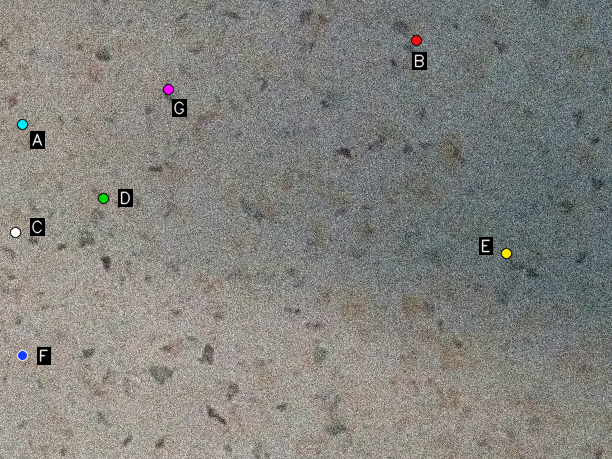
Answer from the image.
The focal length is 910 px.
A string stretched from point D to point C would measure 0.8 in.
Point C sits 6.4 in from the camera.
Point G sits 5.9 in from the camera.
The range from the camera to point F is 6.5 in.
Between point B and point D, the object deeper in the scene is point D.
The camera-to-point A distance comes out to 6.3 in.
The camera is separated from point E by 5.1 in.
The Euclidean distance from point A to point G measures 1.2 in.
